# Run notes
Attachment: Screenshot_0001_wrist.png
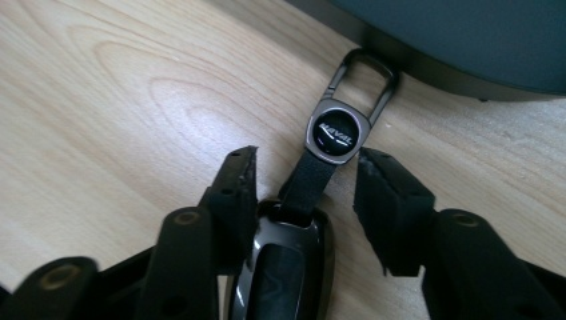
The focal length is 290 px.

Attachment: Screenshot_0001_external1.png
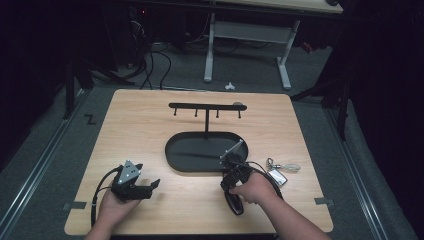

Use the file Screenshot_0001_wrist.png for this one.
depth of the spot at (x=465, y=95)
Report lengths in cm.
10.2 cm.
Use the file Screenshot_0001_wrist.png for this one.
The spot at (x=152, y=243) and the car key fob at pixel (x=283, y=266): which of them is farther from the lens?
The spot at (x=152, y=243).
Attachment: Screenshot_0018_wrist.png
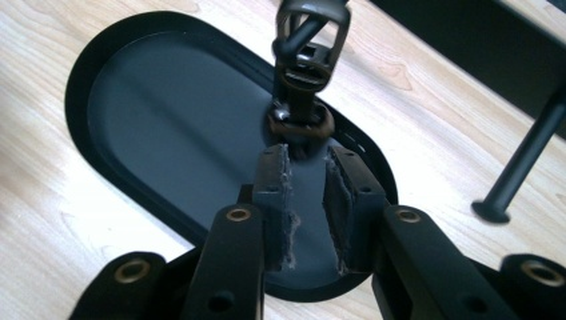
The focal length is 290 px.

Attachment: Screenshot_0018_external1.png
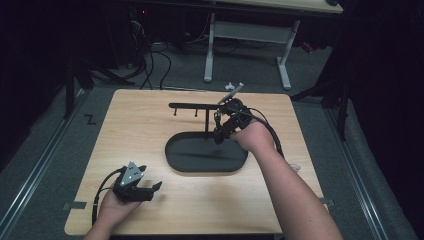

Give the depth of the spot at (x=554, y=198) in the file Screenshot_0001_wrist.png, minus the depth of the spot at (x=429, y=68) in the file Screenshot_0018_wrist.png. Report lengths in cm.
-18.3 cm.
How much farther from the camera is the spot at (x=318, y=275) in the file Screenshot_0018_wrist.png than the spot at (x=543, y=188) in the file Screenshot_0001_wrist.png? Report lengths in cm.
14.7 cm.
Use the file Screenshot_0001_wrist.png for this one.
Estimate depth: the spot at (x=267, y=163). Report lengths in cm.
12.1 cm.
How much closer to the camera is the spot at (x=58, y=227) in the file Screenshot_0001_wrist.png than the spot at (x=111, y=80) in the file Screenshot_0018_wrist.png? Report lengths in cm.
12.0 cm.
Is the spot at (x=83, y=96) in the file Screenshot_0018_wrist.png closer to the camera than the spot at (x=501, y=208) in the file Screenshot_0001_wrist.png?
No.
